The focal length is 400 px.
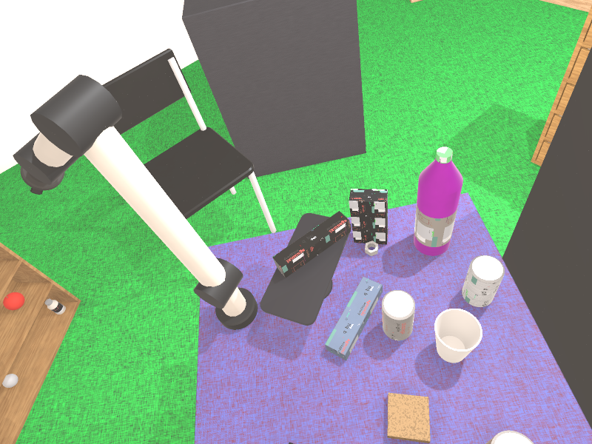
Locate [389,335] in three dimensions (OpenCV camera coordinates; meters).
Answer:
(0.206, 0.250, 0.871)

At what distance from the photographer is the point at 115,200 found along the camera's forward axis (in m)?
2.363

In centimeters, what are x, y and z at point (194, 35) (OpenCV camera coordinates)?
(-40.7, -75.0, 159.8)

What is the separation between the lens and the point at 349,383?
33.25 inches

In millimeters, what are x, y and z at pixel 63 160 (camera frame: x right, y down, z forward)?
(-394, -105, 672)

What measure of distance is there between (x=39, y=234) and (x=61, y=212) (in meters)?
0.169

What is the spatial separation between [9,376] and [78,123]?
1730 mm

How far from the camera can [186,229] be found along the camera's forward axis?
0.725m

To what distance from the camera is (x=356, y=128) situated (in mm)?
2063

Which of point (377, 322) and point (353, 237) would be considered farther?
point (353, 237)

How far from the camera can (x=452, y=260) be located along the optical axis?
97.1cm

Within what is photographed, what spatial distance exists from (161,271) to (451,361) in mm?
1528

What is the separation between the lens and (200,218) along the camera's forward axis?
214.9 centimetres

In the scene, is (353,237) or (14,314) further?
(14,314)

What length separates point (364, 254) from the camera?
1.028 m

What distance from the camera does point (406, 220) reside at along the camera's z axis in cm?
106.6

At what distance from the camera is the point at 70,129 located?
0.508 m

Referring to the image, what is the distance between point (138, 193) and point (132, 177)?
30 mm

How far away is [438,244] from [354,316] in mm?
268

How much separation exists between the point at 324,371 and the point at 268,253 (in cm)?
35.1

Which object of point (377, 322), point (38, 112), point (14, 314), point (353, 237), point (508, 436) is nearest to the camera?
point (38, 112)

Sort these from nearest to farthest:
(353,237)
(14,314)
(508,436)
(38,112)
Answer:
(38,112) < (508,436) < (353,237) < (14,314)
